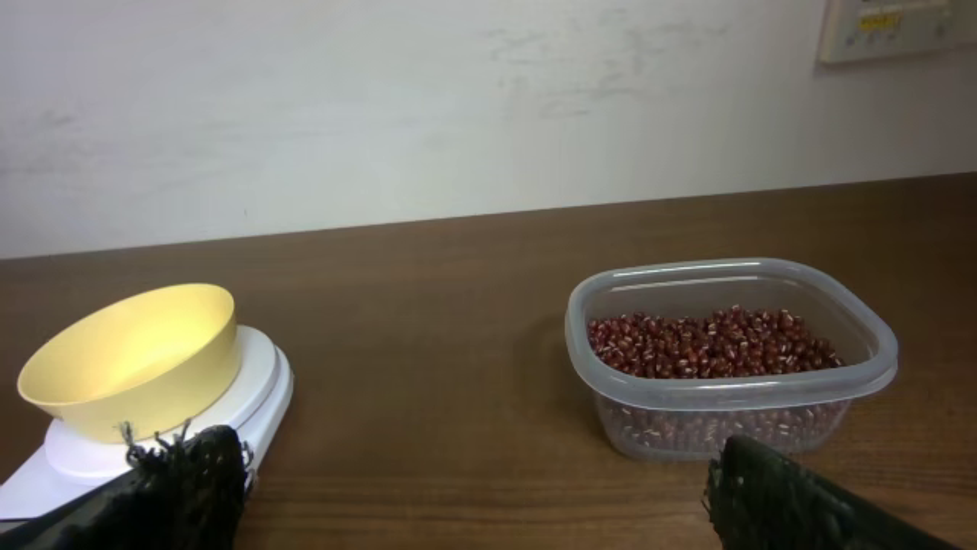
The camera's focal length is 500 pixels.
Measured from the fingertips, the white scale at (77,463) is 316mm away.
The lateral move that lines the hand up with the pale yellow bowl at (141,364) is 248mm to the left.
